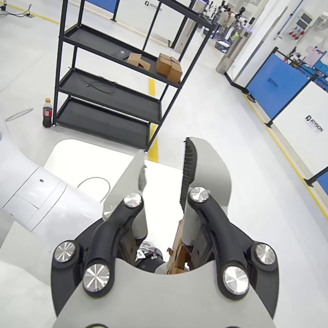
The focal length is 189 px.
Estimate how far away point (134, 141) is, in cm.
146.8
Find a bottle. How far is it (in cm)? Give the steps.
Location: (47, 113)
Edge pixels: (47, 98), (47, 127)
Span in pixels = 127 - 98 = 29 px
Actual span ≈ 19.3 cm
Distance = focal length * actual span / span in pixels = 189 * 19.3 / 29 = 125.8 cm
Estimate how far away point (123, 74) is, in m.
2.19
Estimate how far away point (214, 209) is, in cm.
8.1
